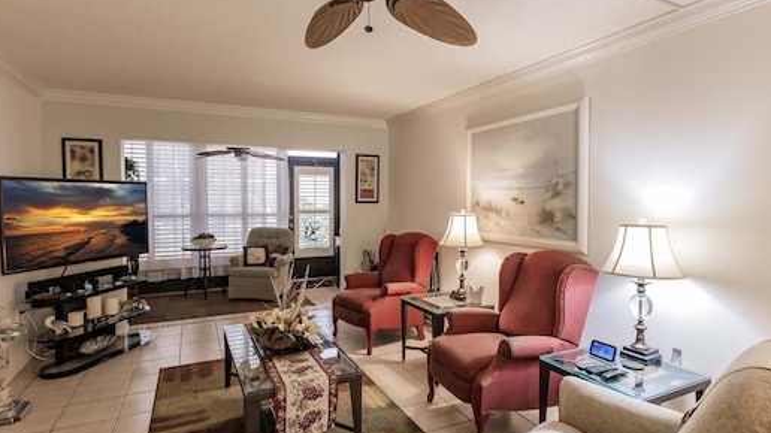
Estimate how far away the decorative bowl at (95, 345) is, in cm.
376.4
